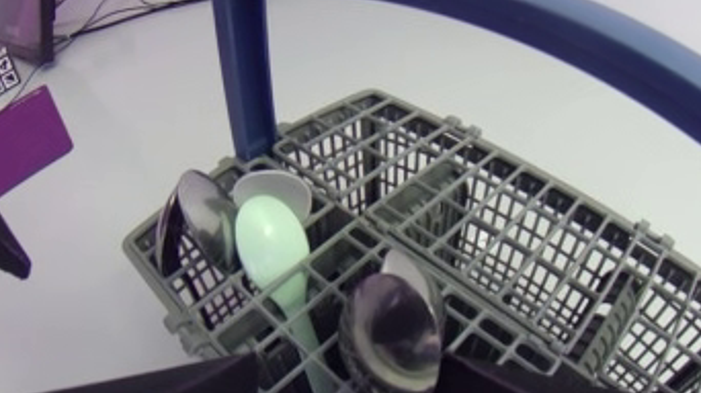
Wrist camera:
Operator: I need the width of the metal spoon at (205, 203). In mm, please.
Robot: 17 mm
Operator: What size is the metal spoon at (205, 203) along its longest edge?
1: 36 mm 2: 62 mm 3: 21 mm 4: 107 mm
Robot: 1
